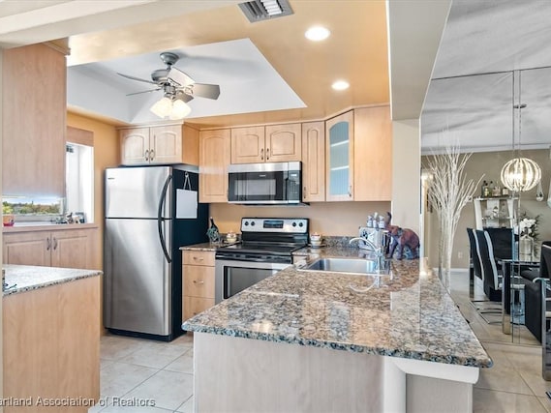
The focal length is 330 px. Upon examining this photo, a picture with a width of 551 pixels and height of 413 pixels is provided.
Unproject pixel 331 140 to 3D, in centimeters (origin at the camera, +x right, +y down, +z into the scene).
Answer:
(55, -64, 323)

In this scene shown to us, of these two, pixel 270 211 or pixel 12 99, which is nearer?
pixel 12 99

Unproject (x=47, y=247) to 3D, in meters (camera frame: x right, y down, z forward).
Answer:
(-1.80, 0.32, 2.71)

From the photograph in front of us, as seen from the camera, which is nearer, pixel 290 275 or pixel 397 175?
pixel 290 275

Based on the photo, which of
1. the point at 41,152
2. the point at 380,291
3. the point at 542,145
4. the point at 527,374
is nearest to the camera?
the point at 380,291

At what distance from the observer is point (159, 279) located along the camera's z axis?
3.31 m

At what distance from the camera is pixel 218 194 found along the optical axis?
12.1ft

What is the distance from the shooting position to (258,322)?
1119 millimetres

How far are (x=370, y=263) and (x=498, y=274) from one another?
2.02m

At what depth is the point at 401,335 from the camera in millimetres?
990

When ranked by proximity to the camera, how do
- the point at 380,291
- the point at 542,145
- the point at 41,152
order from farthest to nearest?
1. the point at 542,145
2. the point at 41,152
3. the point at 380,291

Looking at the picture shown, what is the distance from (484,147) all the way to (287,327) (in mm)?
3301

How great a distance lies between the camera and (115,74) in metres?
3.00

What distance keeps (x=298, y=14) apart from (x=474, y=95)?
9.02 ft

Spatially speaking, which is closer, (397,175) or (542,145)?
(397,175)

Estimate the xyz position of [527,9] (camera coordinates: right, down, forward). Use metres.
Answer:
(1.51, -1.18, 1.93)

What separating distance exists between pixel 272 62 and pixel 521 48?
80.3 inches

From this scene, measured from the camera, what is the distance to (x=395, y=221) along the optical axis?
2637 mm

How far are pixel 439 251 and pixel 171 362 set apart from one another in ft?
9.09

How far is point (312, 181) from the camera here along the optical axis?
330 centimetres

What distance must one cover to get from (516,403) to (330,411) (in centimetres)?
194

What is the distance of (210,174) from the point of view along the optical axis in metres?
3.71

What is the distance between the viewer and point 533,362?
9.08 feet
